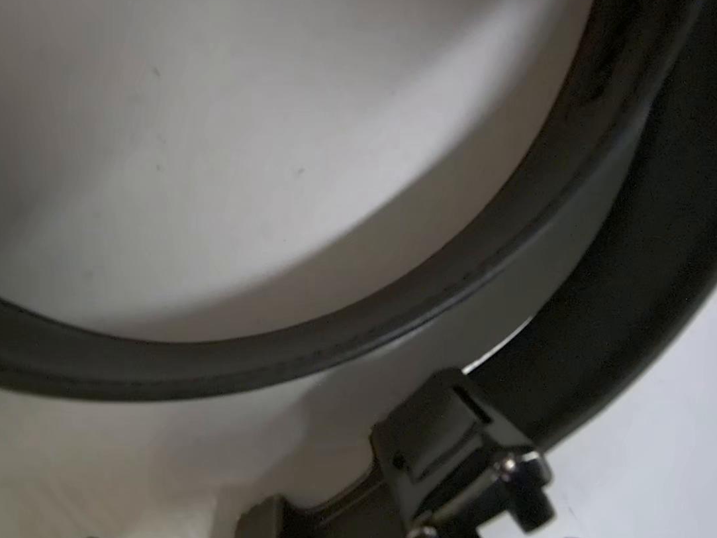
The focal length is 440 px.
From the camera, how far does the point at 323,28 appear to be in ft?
0.325

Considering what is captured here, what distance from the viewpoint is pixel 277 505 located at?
103 mm

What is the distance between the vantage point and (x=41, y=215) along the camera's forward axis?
0.310ft

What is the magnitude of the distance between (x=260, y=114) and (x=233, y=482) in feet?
0.269

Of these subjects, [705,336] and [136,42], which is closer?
[136,42]

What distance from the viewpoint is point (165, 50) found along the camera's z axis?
0.095m

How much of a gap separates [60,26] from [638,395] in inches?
6.19

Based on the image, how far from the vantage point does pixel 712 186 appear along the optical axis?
94mm

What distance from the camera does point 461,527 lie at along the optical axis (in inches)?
2.97

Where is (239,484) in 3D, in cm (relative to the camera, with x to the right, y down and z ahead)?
(-3.0, 5.0, 10.5)

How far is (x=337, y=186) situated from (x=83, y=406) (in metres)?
0.077

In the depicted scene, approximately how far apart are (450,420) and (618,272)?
5.0 centimetres

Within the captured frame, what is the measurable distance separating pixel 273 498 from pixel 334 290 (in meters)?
0.051

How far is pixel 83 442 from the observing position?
3.91 inches

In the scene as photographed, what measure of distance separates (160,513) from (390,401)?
63 millimetres

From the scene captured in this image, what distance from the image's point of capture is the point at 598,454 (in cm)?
11.8

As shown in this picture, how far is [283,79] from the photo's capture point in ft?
0.324

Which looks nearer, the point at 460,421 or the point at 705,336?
the point at 460,421

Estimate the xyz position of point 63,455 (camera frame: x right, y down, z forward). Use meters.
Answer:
(-0.071, 0.042, 0.099)

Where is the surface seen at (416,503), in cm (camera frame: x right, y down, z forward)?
(1.1, 4.1, 7.9)
